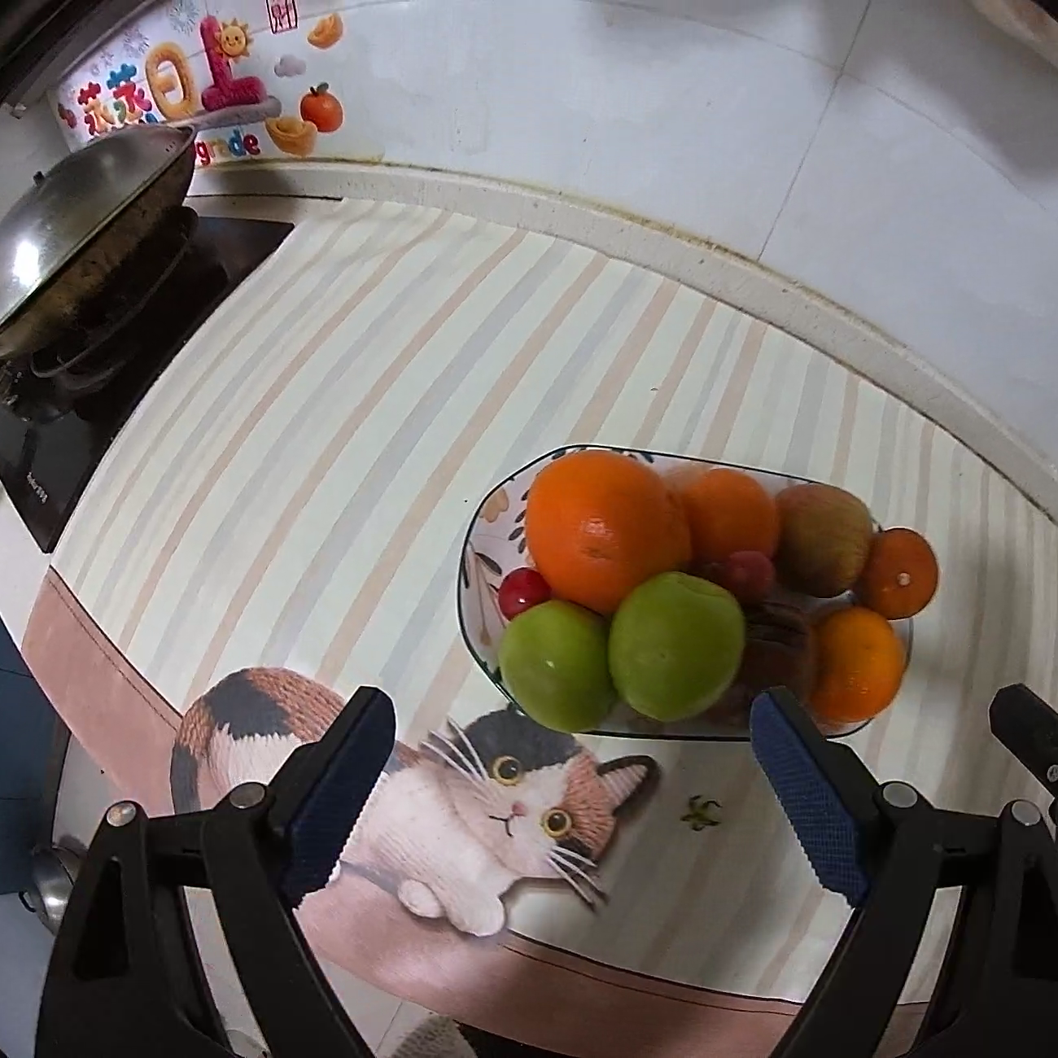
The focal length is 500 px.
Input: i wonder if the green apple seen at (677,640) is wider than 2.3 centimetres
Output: yes
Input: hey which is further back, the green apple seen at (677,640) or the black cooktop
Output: the black cooktop
